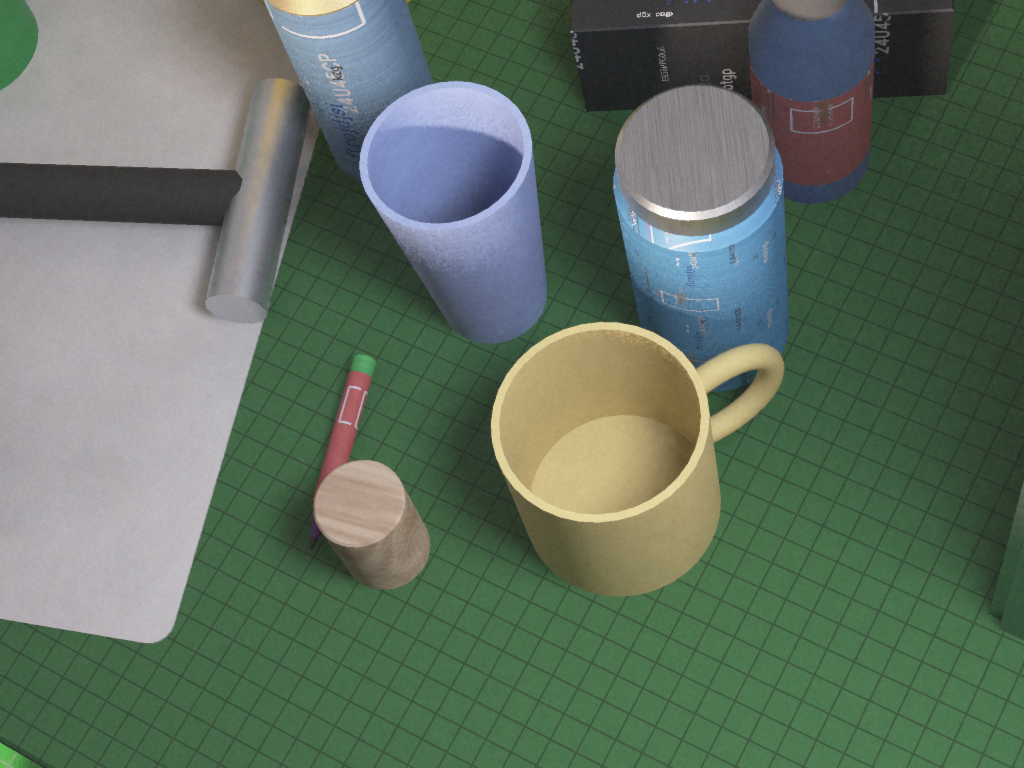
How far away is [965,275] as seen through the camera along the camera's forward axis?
743 millimetres

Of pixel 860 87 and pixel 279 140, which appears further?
pixel 279 140

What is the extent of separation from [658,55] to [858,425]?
0.179 m

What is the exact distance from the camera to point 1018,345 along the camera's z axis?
0.726m

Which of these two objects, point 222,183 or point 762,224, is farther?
point 222,183

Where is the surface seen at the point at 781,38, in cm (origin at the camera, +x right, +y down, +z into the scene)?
(10.2, -13.1, 68.2)

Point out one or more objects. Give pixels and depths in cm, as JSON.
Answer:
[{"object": "cup", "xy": [458, 177], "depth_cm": 73.4}, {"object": "pen", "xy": [346, 423], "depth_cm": 74.7}]

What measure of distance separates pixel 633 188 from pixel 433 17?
257 millimetres

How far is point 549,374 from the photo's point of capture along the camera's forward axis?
0.687m

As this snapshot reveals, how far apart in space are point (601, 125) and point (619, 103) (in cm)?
1.3

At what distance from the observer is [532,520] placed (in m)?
0.665

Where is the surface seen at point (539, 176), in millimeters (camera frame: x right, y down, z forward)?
(12, -92, 796)

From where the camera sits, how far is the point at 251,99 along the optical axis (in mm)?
813

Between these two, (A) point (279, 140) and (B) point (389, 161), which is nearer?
(B) point (389, 161)

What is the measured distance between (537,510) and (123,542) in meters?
0.201

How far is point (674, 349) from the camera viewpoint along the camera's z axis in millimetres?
659

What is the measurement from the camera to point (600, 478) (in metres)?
0.725

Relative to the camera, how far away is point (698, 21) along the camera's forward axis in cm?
74.5
